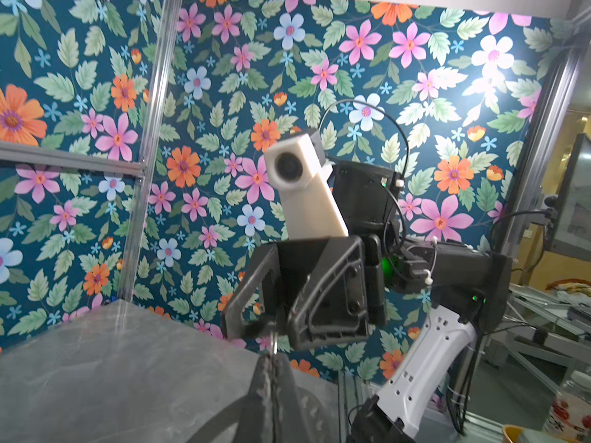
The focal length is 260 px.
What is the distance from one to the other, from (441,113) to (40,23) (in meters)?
0.889

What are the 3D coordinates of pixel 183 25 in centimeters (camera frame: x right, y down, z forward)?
(-34.3, -56.0, 77.0)

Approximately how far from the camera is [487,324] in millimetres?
429

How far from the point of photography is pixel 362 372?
769 mm

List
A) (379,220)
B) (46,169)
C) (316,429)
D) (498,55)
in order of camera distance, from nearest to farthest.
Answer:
1. (316,429)
2. (379,220)
3. (46,169)
4. (498,55)

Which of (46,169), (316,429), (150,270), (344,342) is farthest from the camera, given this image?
(150,270)

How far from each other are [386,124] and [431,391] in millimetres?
566

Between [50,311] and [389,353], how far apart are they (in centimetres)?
89.9

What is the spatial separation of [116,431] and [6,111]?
1.896 ft

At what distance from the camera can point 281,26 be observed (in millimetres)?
728

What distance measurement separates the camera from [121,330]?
66.3 centimetres

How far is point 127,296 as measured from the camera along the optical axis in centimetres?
83.5

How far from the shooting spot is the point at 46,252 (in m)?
0.570

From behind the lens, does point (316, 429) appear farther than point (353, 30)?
No

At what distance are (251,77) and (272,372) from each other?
0.808 meters

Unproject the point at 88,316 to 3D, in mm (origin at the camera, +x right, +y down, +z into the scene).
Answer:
(-570, 245, 672)

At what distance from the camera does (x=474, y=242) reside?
0.706 m

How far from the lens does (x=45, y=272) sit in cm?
57.7

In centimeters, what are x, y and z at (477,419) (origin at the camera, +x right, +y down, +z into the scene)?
(47.1, 48.3, 72.2)

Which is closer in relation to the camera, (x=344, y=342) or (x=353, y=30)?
(x=344, y=342)

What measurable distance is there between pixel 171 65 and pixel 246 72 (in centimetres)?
24.9

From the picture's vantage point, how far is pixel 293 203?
0.701 feet
